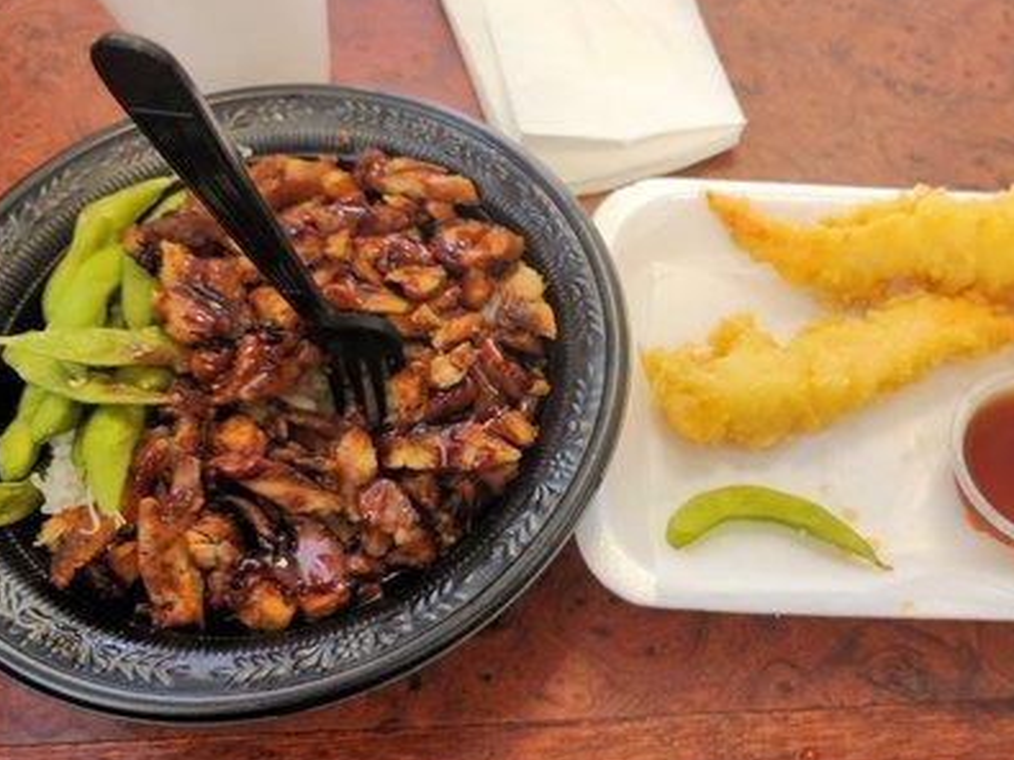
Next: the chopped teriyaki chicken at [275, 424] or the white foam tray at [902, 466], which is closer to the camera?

the chopped teriyaki chicken

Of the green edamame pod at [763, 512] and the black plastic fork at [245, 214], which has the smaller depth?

the black plastic fork

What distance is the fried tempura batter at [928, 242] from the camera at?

525 mm

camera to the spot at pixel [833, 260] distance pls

525 mm

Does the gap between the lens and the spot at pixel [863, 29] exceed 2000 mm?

no

